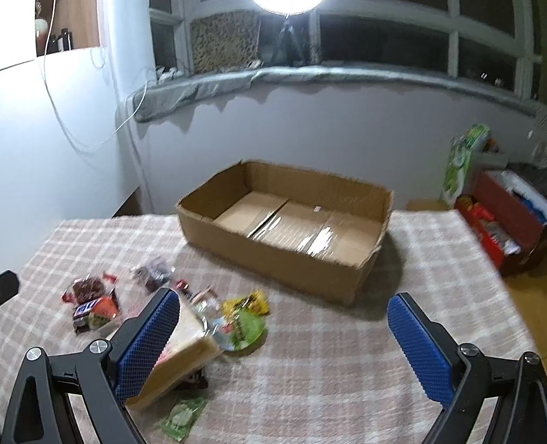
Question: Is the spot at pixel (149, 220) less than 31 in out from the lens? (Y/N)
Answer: Y

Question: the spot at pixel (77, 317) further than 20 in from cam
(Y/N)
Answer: N

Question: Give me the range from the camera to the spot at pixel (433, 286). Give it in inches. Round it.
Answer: 10 in

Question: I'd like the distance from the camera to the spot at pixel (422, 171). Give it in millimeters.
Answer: 775 mm

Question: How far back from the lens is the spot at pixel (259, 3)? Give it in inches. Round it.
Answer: 23 in

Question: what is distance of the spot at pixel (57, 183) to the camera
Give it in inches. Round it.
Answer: 18 in

